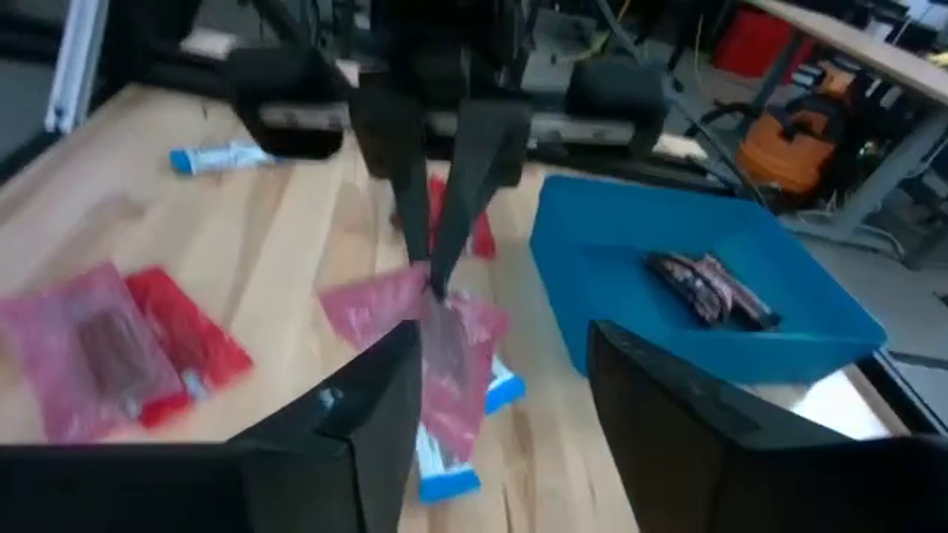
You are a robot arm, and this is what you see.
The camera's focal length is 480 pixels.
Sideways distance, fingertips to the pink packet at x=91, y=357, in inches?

left: 8.8 in

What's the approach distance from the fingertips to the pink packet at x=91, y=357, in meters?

0.133 m

